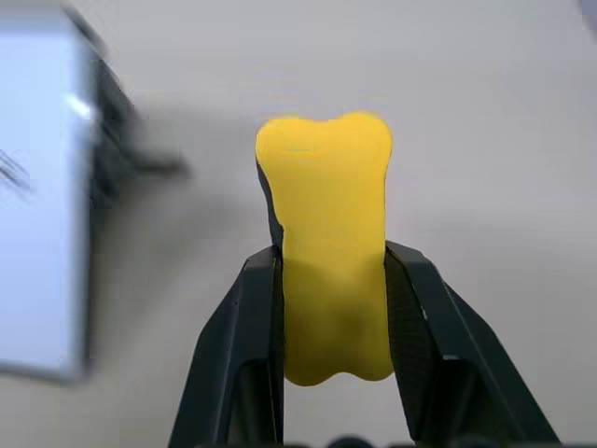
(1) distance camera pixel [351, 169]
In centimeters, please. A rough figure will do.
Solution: 9
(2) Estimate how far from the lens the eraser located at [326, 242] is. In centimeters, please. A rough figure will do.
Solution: 9
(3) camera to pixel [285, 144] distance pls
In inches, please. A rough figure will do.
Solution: 4
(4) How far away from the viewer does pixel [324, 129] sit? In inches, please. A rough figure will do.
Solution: 4
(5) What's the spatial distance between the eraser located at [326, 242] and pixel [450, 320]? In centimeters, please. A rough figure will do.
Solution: 3
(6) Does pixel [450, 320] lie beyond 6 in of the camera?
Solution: no
